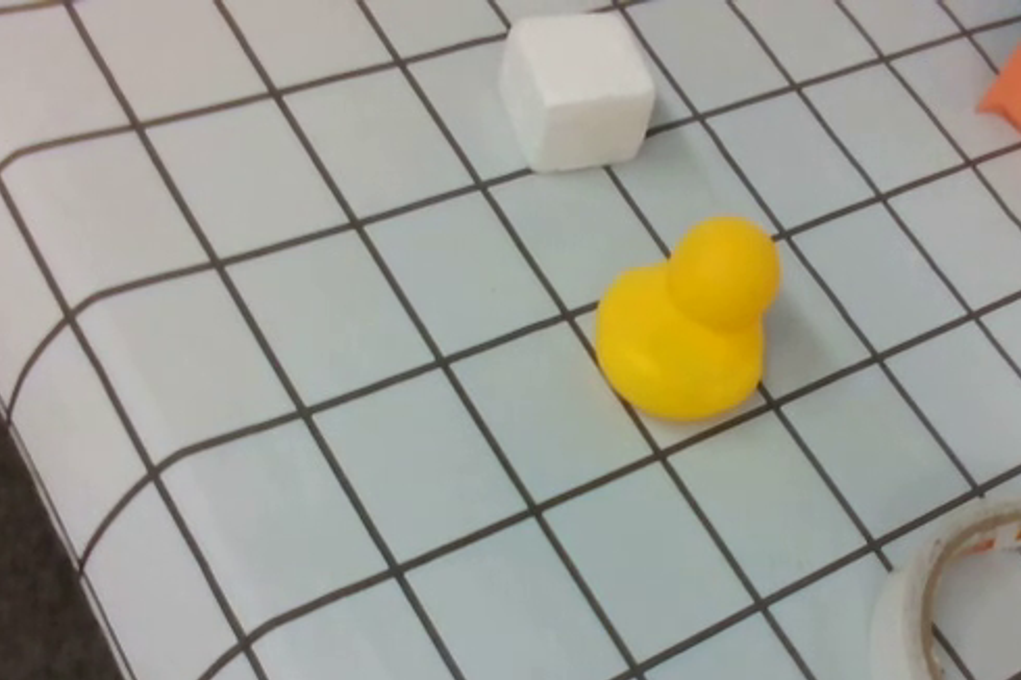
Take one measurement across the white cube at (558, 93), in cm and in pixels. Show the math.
Physical size ~ 4.6 cm
Edges: (503, 96), (655, 88)
Size in pixels = sqrt((655 - 503)**2 + (96 - 88)**2) = 152 px
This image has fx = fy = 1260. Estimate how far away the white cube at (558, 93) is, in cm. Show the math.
Depth = focal length * physical size / size in pixels = 1260 * 4.6 / 152 = 38.1 cm
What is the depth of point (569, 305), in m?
0.35
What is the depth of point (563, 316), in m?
0.35
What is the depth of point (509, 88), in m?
0.38
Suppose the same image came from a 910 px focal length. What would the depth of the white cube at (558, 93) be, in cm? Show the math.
Depth = focal length * physical size / size in pixels = 910 * 4.6 / 152 = 27.5 cm
